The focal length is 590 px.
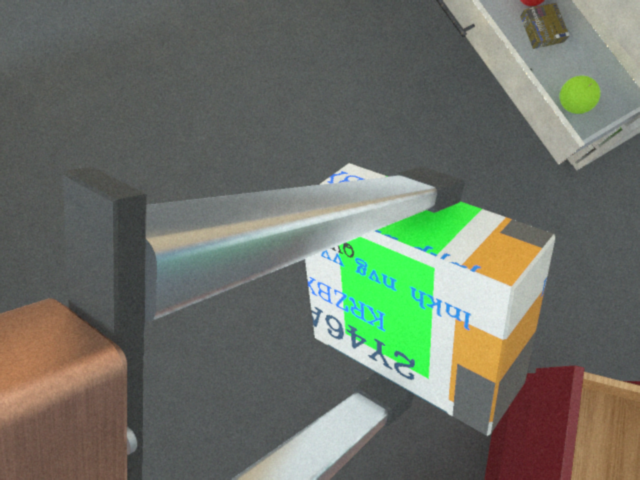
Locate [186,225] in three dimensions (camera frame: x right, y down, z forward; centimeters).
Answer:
(-2.4, -0.3, 10.4)

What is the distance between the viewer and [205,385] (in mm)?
1254

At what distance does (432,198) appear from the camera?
0.174 meters

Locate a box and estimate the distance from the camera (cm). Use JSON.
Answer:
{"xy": [436, 304], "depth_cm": 18.2}

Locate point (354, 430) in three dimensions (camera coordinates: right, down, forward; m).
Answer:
(0.012, 0.064, 0.196)

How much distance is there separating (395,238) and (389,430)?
1.161 meters

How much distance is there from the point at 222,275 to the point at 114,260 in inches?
0.89

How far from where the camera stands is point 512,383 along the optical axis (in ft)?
0.654

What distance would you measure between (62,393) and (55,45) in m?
1.548

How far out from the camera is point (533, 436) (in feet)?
2.463

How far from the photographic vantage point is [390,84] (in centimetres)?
146.1

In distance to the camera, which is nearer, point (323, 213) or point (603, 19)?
point (323, 213)

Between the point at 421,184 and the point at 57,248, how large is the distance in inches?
50.58

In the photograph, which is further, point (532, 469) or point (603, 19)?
point (603, 19)

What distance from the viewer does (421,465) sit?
4.086 feet

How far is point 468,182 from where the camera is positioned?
1411 mm

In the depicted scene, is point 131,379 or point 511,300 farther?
point 511,300

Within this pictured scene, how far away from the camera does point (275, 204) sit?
0.417ft
